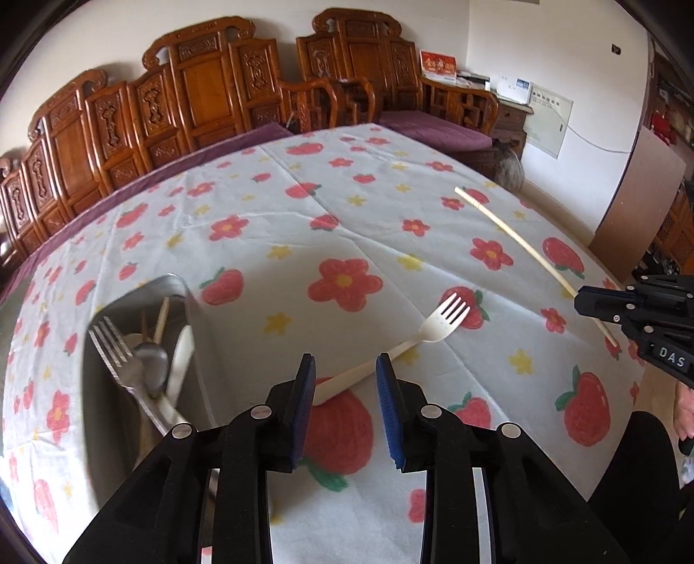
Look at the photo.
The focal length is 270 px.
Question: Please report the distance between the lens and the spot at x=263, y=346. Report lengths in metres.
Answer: 0.213

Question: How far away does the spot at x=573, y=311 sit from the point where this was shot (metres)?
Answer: 0.227

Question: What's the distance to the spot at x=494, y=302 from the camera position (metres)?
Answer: 0.238

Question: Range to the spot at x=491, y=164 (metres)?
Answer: 1.028

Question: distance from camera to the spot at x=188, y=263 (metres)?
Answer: 0.280

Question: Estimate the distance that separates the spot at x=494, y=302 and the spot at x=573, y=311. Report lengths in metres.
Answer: 0.118

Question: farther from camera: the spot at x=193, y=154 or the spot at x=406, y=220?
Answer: spot at x=193, y=154

